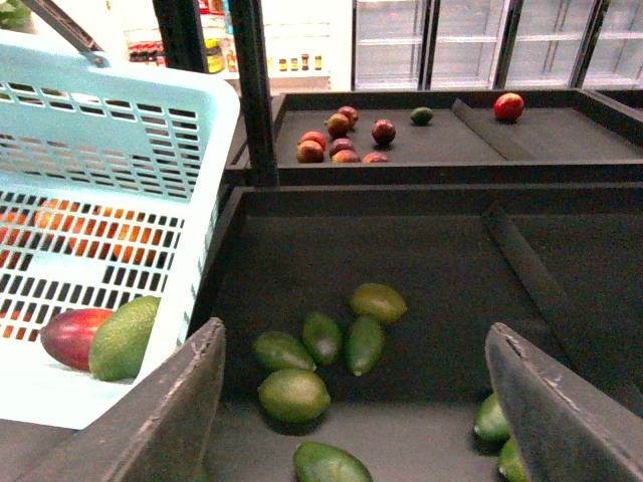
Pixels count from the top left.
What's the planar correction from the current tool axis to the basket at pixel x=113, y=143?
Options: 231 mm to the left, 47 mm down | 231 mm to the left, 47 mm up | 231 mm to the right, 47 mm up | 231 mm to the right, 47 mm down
231 mm to the left, 47 mm down

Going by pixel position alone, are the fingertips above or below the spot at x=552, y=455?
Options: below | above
above

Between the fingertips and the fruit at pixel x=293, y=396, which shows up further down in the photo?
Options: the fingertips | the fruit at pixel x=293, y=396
the fruit at pixel x=293, y=396

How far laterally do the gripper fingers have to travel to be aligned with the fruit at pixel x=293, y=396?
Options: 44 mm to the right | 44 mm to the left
44 mm to the left

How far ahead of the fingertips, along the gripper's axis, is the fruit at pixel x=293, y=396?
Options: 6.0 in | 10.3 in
10.3 in

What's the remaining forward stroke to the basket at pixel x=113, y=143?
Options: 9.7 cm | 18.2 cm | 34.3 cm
34.3 cm

